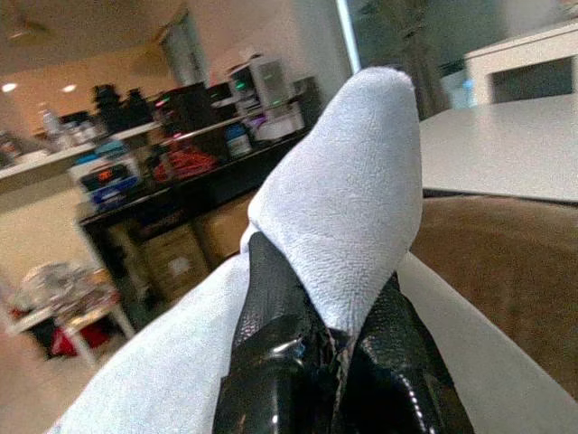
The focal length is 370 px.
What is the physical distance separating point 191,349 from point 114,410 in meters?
0.024

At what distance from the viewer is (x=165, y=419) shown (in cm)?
8.1

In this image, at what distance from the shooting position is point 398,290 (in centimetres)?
6.9

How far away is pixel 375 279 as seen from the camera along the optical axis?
63 mm

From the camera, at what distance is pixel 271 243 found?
0.079 meters

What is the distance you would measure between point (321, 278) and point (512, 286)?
18.27 inches

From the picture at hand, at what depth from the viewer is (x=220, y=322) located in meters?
0.090

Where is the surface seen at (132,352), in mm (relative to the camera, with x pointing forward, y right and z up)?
(102, -44, -39)

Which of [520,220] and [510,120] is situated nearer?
[520,220]

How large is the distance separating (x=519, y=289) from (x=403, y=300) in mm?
448

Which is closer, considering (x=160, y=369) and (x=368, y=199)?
(x=368, y=199)

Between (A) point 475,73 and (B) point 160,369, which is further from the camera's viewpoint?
(A) point 475,73

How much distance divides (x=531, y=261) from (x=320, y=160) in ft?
1.506

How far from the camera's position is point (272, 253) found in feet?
0.247

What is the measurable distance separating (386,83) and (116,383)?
0.100 meters

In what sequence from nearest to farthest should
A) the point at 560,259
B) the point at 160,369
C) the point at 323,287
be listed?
the point at 323,287 < the point at 160,369 < the point at 560,259

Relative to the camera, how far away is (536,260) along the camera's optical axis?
1.401 feet

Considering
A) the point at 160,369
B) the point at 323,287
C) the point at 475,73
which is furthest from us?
the point at 475,73

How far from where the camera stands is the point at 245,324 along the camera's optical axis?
6.4cm

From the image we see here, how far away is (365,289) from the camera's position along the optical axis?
6.1 cm

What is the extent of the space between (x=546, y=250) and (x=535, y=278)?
0.036 meters

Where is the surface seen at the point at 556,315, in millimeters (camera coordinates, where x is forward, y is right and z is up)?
(393, 288, -109)

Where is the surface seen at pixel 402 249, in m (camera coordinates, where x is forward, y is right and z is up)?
(0.069, 0.021, -0.007)
